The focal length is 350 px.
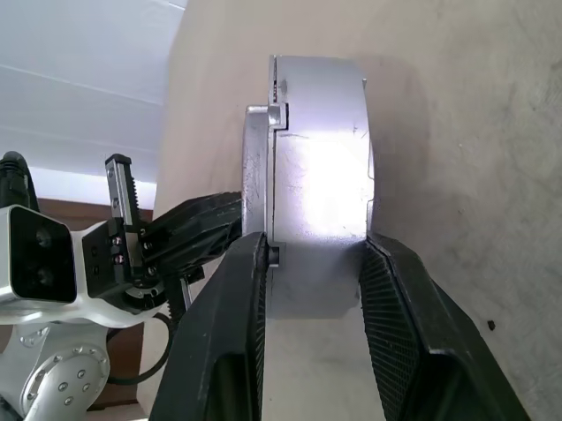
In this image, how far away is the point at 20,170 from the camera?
0.187 meters

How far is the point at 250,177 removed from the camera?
3.92 inches

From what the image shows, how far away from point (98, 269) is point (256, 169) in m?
0.126

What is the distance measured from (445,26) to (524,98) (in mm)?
45

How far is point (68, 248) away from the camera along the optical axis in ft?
0.576

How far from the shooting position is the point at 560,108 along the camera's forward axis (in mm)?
89

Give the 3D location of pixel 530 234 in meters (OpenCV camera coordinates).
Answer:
(0.066, 0.006, 0.091)

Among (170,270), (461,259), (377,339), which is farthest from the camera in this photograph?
(170,270)

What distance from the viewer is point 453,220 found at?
0.369ft

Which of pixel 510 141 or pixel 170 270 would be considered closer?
pixel 510 141

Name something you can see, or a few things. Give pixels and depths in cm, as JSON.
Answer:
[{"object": "closed motor housing", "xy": [321, 176], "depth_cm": 9.0}]

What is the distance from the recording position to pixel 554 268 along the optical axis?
8.6 cm

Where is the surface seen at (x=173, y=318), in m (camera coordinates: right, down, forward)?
(-0.057, 0.057, 0.182)

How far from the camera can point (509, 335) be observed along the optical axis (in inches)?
3.66

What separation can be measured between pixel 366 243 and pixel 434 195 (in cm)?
4.6

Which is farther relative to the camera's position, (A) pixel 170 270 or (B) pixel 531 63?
(A) pixel 170 270

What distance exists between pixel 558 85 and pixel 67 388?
0.294m

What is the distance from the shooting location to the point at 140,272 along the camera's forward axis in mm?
175
